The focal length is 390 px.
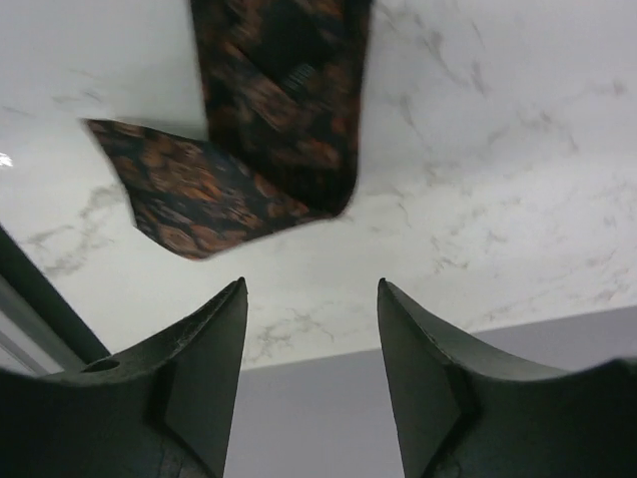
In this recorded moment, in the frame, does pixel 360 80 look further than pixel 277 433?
No

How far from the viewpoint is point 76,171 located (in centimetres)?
17.8

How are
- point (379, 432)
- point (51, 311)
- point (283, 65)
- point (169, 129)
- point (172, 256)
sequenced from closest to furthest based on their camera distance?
point (283, 65) → point (169, 129) → point (172, 256) → point (51, 311) → point (379, 432)

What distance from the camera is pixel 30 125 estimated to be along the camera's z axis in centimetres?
16.1

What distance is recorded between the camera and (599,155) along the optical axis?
0.698 ft

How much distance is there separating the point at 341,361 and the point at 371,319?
0.059m

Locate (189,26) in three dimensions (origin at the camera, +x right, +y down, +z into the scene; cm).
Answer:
(-4.8, -7.9, 14.4)

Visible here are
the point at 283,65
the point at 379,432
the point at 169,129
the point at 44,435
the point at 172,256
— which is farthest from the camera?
the point at 379,432

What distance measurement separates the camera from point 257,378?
331 mm

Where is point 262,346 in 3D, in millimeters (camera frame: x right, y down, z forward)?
(-42, 80, 294)

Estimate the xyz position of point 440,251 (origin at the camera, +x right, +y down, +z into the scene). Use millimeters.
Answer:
(77, 8, 248)

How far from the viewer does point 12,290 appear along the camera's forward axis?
22.3 cm

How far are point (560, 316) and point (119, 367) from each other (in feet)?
1.144

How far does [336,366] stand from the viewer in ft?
1.084

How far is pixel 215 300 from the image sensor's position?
0.414ft

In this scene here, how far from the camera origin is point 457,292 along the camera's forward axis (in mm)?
281

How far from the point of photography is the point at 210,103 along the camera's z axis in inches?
6.32

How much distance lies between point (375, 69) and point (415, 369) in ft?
0.406

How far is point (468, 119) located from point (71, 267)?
22.4 cm

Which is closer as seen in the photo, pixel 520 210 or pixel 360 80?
pixel 360 80

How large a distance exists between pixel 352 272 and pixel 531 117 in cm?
13.0

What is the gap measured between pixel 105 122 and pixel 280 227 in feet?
0.307

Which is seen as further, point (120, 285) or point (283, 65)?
point (120, 285)
